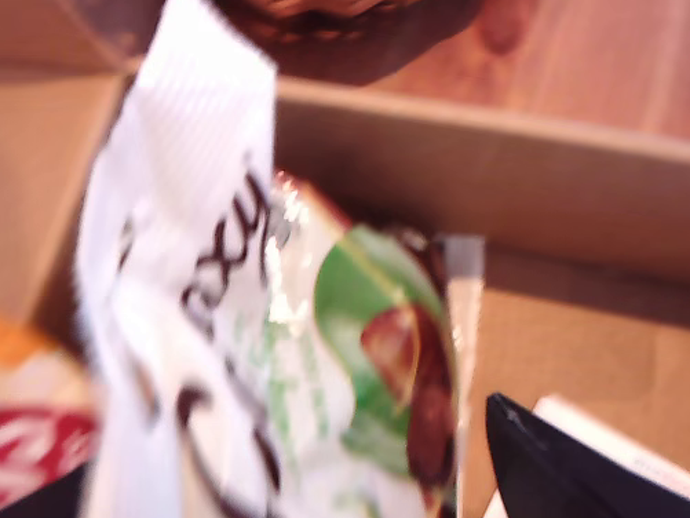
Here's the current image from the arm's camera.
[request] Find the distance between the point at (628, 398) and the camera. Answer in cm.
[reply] 19.7 centimetres
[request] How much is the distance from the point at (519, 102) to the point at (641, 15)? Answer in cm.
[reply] 6.2 centimetres
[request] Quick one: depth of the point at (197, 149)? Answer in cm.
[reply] 12.7 centimetres
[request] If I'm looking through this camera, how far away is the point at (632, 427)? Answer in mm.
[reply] 194 millimetres
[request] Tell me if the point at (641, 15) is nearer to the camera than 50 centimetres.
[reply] yes
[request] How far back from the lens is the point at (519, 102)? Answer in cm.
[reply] 23.5 centimetres
